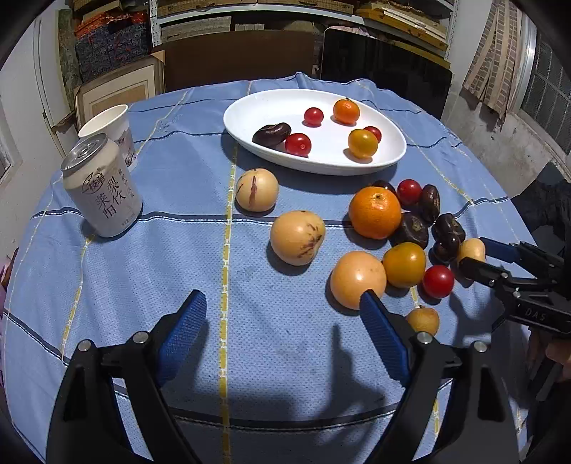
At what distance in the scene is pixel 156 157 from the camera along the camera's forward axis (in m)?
0.250

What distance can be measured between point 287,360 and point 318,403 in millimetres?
38

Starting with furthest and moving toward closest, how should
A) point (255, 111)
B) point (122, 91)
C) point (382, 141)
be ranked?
point (122, 91) > point (255, 111) > point (382, 141)

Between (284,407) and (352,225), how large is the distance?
164 mm

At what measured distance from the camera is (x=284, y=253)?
0.151m

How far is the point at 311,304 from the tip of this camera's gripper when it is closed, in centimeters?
3.6

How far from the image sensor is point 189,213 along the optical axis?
19.6cm

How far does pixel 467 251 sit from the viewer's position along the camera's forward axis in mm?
157

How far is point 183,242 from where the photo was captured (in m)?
0.178

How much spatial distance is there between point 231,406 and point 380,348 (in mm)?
101

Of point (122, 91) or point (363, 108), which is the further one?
point (122, 91)

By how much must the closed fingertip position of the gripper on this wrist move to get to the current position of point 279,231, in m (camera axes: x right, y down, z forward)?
(-0.002, -0.037, 0.019)

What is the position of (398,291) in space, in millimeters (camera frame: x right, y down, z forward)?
(98, 47, 162)

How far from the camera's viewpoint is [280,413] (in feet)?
0.348

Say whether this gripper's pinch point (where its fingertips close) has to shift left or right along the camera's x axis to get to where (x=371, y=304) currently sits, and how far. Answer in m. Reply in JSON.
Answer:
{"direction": "right", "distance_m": 0.043}

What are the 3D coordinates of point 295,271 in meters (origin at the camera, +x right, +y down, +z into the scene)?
(0.010, 0.028, 0.168)

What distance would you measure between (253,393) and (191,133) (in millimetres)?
334

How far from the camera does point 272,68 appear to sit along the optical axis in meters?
0.955

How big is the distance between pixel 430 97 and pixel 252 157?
1566 mm

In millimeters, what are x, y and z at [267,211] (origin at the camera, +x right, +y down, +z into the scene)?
(-14, -22, 202)

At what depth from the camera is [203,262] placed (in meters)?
0.168

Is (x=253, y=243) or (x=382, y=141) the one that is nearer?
(x=253, y=243)

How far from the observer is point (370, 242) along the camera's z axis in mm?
189

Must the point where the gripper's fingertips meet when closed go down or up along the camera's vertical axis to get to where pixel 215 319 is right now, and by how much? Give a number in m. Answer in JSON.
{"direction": "down", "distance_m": 0.025}

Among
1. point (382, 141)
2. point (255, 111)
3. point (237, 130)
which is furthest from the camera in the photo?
point (255, 111)

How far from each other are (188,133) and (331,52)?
1083mm

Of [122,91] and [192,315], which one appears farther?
[122,91]
